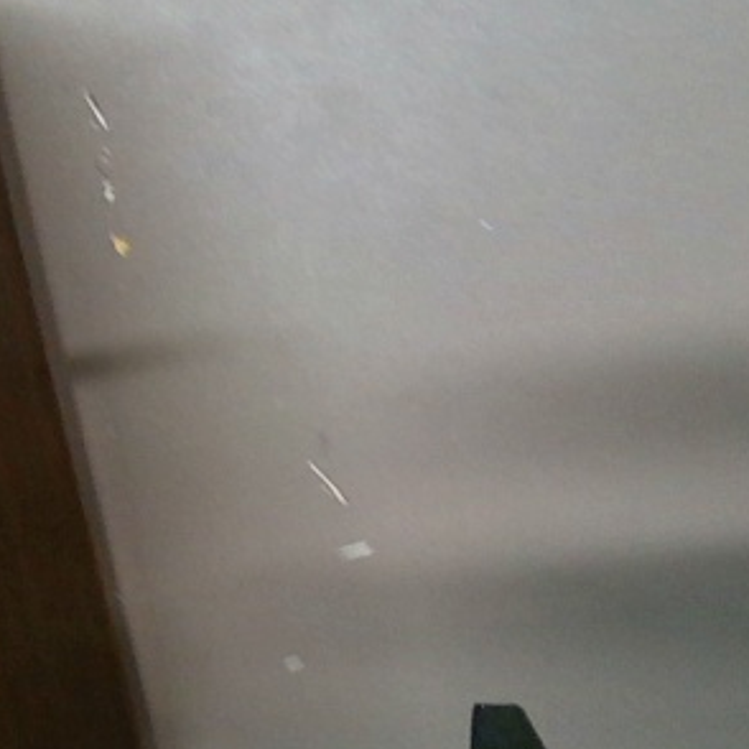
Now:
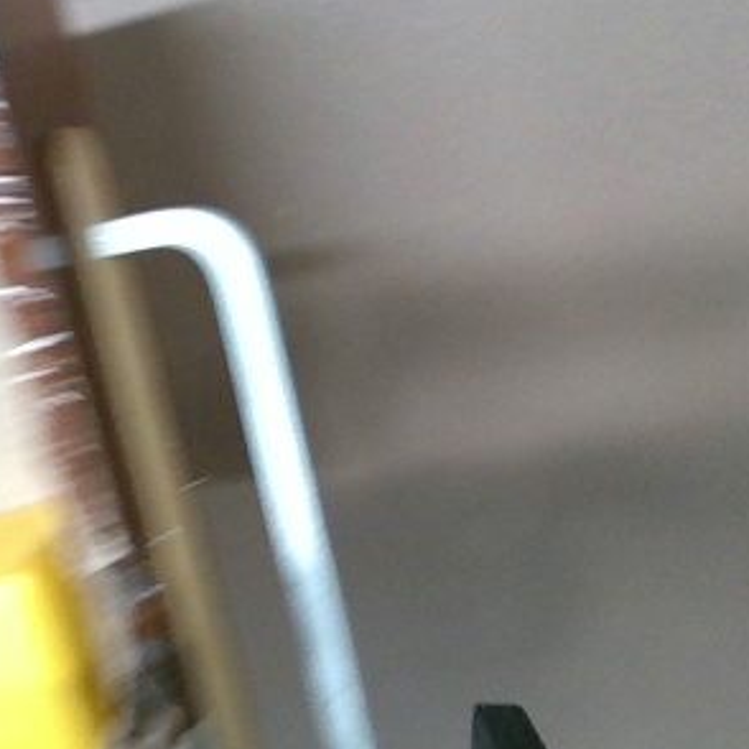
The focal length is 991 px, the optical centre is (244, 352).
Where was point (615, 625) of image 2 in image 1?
out of view
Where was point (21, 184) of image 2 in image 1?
moved
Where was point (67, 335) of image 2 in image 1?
moved
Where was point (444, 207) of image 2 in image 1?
[688, 219]
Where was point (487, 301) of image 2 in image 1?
[742, 340]
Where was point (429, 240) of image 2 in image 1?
[666, 260]
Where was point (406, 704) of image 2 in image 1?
out of view
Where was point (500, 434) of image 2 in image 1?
out of view
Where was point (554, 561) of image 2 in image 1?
out of view
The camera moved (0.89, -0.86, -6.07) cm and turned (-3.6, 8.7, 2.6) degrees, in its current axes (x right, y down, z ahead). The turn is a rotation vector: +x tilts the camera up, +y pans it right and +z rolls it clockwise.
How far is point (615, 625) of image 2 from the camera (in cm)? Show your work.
In image 1: out of view, so can't triangulate
Estimated depth ≈ 37.9 cm
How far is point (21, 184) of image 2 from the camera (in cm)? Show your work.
In image 1: it moved, so can't triangulate
Estimated depth ≈ 18.1 cm
